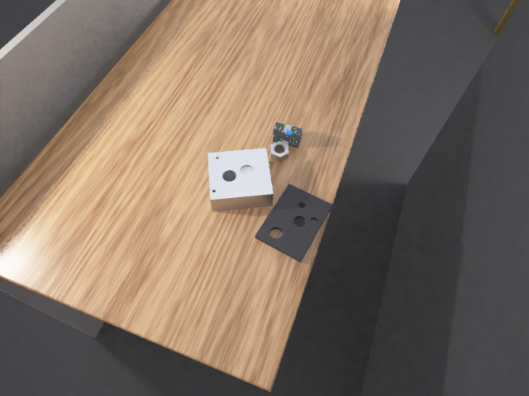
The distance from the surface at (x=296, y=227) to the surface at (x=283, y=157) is 7 inches.
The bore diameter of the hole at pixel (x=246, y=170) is 1 inch.
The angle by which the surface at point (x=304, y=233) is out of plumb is 90 deg.
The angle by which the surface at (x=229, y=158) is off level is 0 deg.
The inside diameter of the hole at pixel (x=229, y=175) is 1 inch.
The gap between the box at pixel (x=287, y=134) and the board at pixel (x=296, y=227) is 4 inches.
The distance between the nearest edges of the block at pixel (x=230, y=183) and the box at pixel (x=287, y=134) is 2 inches.
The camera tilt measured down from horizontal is 59 deg.
